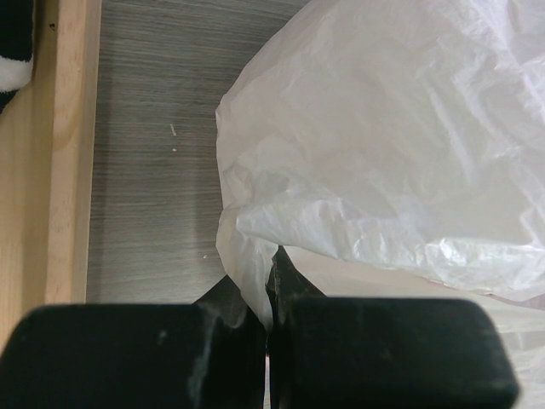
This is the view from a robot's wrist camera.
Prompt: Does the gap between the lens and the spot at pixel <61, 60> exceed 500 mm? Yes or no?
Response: No

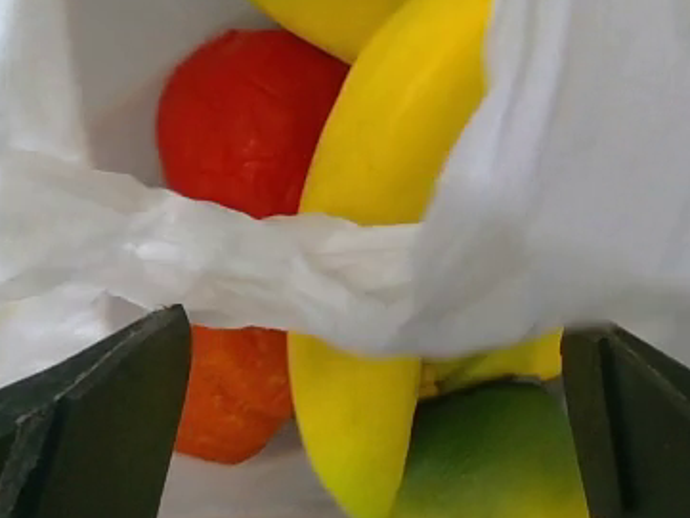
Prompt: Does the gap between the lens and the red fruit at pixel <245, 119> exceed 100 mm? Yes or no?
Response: Yes

